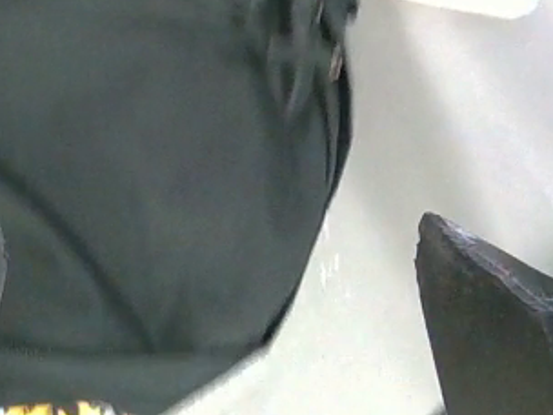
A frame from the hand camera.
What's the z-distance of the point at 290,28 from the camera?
~378 mm
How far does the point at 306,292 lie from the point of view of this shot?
~426 mm
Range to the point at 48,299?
~271 mm
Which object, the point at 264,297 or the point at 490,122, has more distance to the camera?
the point at 490,122
